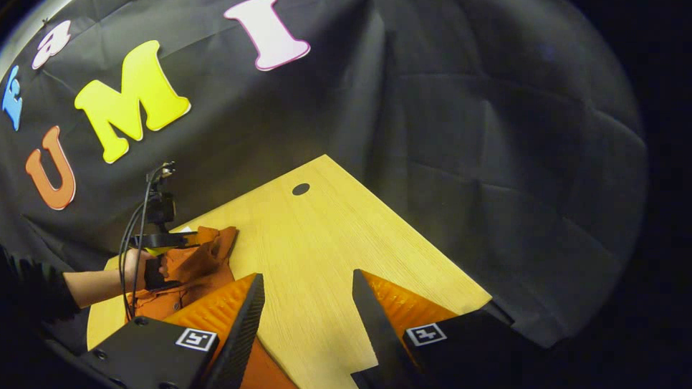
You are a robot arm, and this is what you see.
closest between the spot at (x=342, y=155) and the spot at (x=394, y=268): The spot at (x=394, y=268).
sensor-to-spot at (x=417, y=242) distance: 38.4 cm.
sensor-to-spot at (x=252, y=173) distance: 70.8 cm.
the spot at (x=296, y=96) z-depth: 63.7 cm.
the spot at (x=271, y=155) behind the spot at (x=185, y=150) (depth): 16.2 cm.
